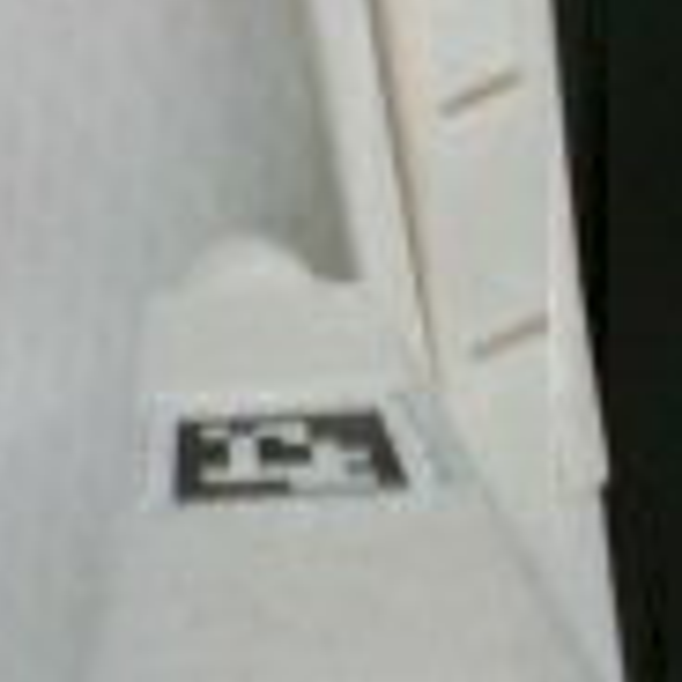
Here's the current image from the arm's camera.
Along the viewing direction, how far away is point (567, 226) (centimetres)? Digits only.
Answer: 16.7
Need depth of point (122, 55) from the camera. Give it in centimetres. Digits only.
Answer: 18.5
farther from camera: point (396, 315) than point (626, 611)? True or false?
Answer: false
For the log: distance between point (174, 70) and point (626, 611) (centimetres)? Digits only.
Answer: 9.2
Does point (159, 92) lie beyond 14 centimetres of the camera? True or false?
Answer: true
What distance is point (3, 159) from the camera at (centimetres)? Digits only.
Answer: 18.4
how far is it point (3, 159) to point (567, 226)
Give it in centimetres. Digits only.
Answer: 8.7
